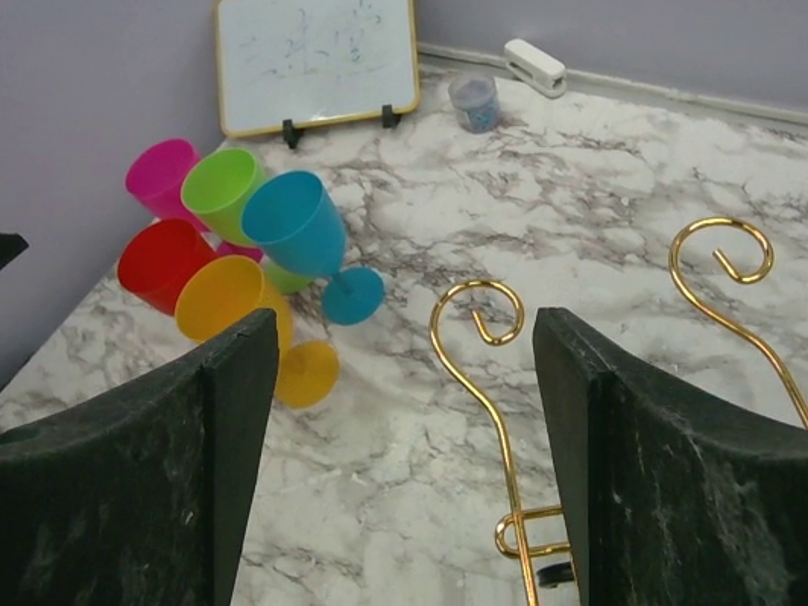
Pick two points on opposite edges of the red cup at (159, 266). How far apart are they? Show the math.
Real size ~ 8.1 cm
Endpoints: (138, 295), (191, 225)
Size in pixels = sqrt((191 - 138)**2 + (295 - 225)**2) = 88 px
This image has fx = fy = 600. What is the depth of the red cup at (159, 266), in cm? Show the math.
Distance = focal length * real size / size in pixels = 600 * 8.1 / 88 = 55.2 cm
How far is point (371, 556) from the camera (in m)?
0.510
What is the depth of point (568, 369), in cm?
11.6
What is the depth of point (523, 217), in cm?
66.8
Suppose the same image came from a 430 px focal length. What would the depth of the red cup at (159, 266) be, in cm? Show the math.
Distance = focal length * real size / size in pixels = 430 * 8.1 / 88 = 39.6 cm
